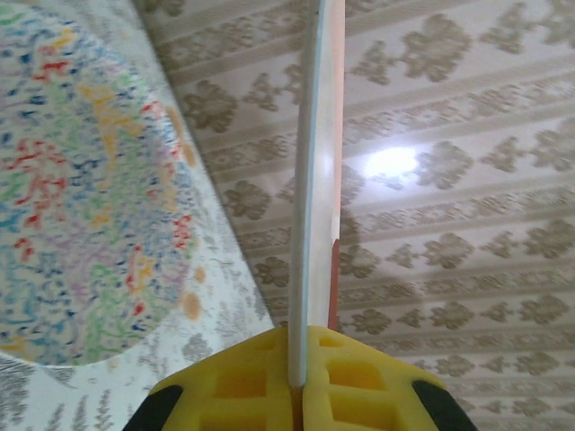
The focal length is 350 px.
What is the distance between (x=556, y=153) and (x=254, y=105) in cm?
37.1

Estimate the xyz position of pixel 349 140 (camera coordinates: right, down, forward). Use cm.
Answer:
(7.4, -9.6, 44.5)

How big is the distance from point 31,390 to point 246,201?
34.8 centimetres

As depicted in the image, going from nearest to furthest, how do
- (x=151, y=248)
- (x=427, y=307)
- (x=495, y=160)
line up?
(x=151, y=248)
(x=495, y=160)
(x=427, y=307)

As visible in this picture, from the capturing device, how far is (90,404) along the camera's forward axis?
24.4 centimetres

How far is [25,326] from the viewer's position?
204 millimetres

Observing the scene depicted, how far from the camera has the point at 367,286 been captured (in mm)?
578

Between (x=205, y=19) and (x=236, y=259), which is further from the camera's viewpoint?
(x=236, y=259)

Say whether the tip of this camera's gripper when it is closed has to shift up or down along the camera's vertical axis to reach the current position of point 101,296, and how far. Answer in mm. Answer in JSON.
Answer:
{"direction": "down", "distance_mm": 26}

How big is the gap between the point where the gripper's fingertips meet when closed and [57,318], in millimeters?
204

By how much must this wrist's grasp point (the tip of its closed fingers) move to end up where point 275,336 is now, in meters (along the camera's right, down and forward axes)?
(-0.005, -0.005, -0.010)

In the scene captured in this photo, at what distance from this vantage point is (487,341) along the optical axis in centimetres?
60.9

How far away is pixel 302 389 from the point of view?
6.3cm

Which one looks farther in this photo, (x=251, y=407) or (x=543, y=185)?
(x=543, y=185)

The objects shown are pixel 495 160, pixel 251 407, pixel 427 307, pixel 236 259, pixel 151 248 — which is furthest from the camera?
pixel 427 307

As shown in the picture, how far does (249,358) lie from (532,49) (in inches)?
17.32

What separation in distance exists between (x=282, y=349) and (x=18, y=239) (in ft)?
0.689

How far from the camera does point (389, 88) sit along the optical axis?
40.4 cm

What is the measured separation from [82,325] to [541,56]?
0.492 meters

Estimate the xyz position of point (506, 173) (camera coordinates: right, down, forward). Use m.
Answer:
(0.273, -0.054, 0.439)

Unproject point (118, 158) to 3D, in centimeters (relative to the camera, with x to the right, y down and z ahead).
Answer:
(-14.8, -4.9, 29.8)

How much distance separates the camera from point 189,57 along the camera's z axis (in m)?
0.418

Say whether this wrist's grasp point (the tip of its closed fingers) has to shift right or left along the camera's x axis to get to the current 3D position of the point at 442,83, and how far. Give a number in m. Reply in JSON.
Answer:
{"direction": "right", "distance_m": 0.170}

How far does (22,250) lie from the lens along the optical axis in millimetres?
210

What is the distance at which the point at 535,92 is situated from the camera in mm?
384

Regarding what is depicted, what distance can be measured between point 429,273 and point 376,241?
0.103m
